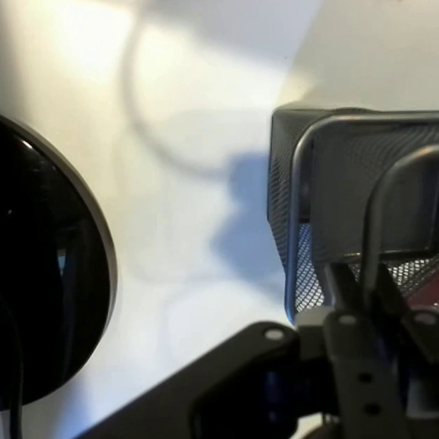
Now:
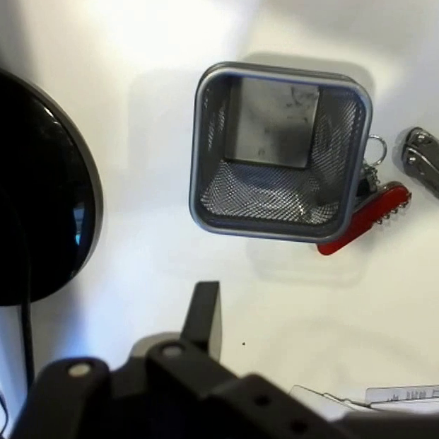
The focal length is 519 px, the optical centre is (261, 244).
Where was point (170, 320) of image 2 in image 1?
hidden
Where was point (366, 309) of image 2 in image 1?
out of view
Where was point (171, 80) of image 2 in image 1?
[210, 114]
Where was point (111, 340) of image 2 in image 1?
hidden
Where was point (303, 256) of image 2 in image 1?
hidden
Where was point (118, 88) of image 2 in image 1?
[139, 126]
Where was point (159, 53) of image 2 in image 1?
[195, 79]
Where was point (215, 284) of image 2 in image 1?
moved
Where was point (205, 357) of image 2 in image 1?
on the gripper
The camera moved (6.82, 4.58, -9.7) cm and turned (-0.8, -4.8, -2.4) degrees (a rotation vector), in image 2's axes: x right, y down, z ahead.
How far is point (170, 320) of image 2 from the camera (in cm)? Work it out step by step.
Match in image 1: hidden, so can't triangulate
Depth ≈ 49.4 cm
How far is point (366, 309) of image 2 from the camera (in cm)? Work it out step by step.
Match in image 1: out of view, so can't triangulate
Depth ≈ 49.5 cm
